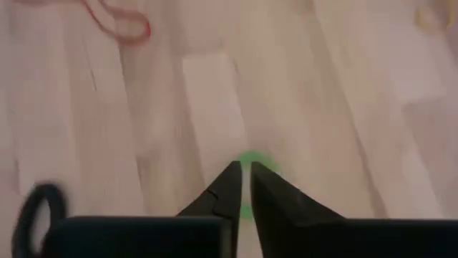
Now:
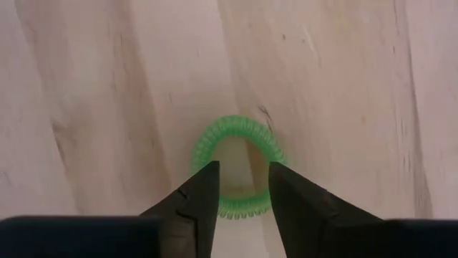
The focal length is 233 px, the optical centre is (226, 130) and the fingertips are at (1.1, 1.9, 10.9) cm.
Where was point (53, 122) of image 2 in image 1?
[136, 154]
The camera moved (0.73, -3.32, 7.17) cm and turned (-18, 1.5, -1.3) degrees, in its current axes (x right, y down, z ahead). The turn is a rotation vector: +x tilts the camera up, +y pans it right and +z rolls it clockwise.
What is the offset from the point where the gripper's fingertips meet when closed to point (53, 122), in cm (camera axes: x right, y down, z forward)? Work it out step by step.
Same point in image 1: (136, 154)
Lens distortion: small
Corrected for the turn = (136, 154) rotated by (18, -1.5, 1.3) degrees = (127, 78)
Disparity in x = 127 - 53 = 74 px
Pixels from centre = 127 - 226 = -99 px
Depth = (focal length * move right - pixels from centre * move ahead) / disparity = (233 * 0.73 - (-99) * 7.17) / 74 = (170.09 - (-709.83)) / 74 = 879.92 / 74 = 11.9 cm
Right of the camera ≈ -9.0 cm
Down from the camera ≈ -0.4 cm
From the fingertips = (right, down, depth) - fingertips = (-9.0, -0.4, 11.9) - (1.1, 1.9, 10.9) = (-10.1, -2.3, 1.0) cm
Is that point where the fingertips would close? no
